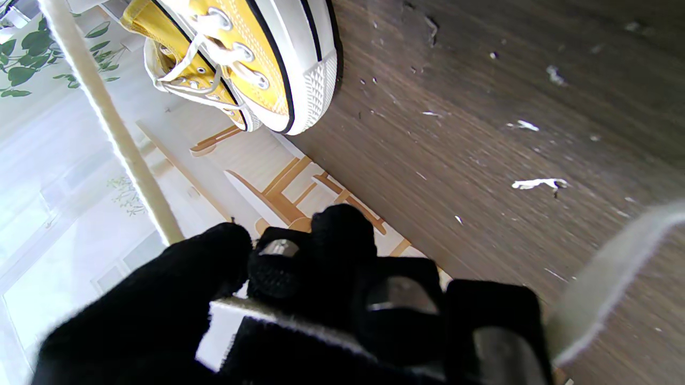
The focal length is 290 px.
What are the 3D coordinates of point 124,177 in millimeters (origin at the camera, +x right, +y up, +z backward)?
(-356, 52, -498)

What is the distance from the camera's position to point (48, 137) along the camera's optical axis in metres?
0.547

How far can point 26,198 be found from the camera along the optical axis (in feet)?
1.660

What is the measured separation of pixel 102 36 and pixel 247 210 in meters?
0.574

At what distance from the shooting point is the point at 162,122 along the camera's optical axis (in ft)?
1.747

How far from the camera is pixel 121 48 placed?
622 millimetres

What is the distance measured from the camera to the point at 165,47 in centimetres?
30.2

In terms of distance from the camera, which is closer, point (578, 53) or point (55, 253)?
point (578, 53)

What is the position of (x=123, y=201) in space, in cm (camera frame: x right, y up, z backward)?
(-34.7, 1.0, -48.3)

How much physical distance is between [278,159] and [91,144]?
1.178ft

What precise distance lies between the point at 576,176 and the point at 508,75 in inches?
1.96

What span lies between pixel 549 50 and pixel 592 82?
0.015 metres

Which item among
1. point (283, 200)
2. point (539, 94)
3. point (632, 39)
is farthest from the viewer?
point (283, 200)

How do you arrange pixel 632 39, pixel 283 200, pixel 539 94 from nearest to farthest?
pixel 632 39 → pixel 539 94 → pixel 283 200

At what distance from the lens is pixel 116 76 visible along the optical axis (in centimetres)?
59.6

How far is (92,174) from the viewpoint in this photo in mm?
507

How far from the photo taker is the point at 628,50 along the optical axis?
0.071 meters

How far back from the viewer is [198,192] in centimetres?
47.5

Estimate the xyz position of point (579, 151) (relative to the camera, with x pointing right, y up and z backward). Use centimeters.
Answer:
(8.9, 2.0, -10.4)

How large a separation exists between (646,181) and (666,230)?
1.02 inches

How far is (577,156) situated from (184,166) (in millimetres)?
519

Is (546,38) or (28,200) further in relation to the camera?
(28,200)

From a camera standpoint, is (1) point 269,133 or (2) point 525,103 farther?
(1) point 269,133
